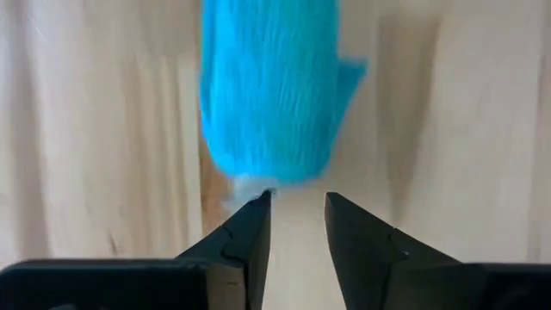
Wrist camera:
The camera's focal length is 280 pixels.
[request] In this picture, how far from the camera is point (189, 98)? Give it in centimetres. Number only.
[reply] 13.5
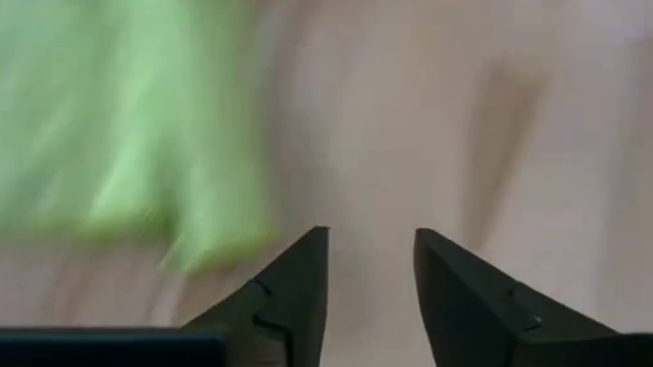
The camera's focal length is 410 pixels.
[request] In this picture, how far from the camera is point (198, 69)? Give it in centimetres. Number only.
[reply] 15.0
